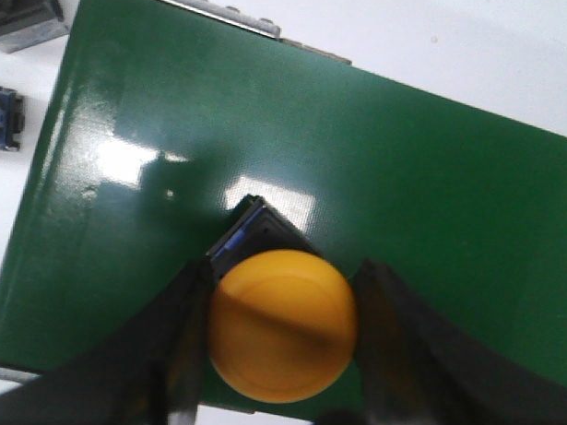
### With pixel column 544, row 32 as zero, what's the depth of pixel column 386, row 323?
Approx. -17.7 centimetres

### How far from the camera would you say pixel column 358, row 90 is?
Approx. 18.9 centimetres

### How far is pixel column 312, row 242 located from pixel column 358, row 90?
Approx. 6.7 centimetres

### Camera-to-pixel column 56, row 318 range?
Approx. 17.5 centimetres

